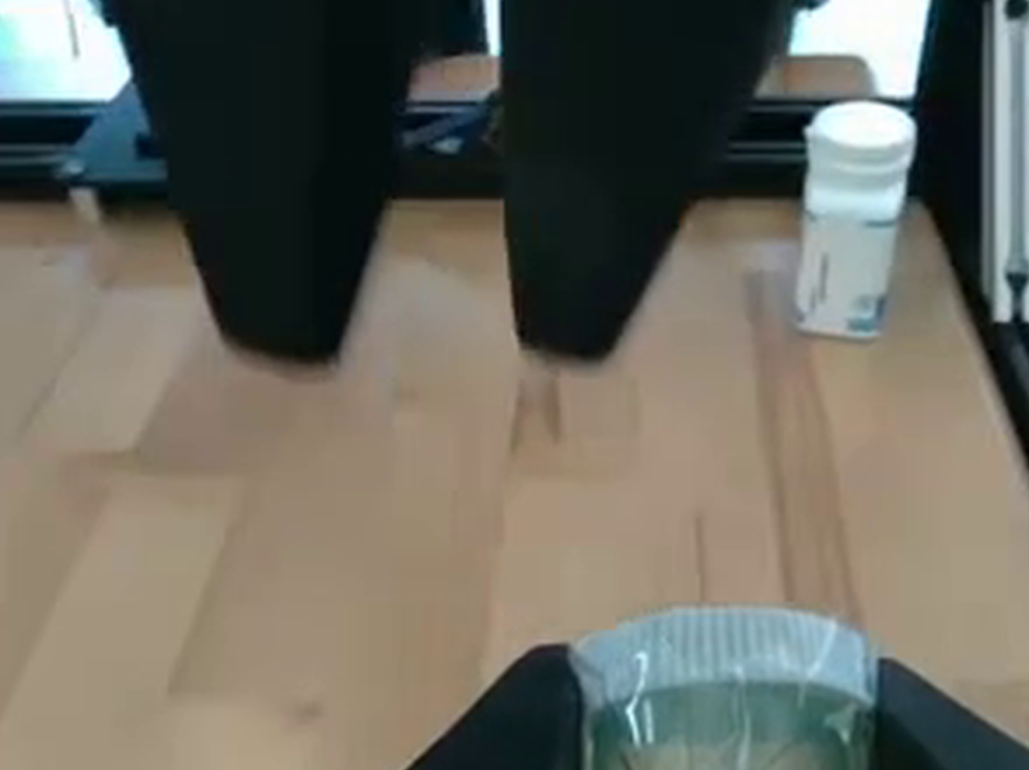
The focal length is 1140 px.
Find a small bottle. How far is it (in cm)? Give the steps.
Location: (862, 134)
Endpoints: (847, 337), (863, 103)
Size in the image = √((863 − 847)² + (337 − 103)²) = 235 px
Actual size ≈ 9.0 cm
Depth = focal length × actual size / size in the image = 1140 × 9.0 / 235 = 43.7 cm
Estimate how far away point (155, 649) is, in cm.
35.3
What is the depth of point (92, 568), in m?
0.378
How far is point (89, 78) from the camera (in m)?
0.621
